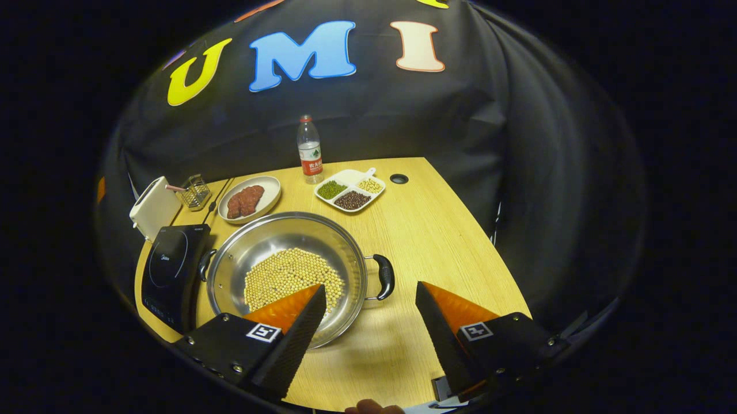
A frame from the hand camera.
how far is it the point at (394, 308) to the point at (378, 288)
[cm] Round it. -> 5 cm.
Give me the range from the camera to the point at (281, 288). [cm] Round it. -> 26 cm.
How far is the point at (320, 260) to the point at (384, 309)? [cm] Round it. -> 14 cm.
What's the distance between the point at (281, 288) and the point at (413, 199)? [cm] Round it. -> 36 cm.
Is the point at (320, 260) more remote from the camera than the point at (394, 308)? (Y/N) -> Y.
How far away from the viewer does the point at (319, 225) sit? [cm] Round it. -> 30 cm.
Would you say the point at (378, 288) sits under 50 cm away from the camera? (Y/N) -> Y.
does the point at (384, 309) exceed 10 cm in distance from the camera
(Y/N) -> Y.
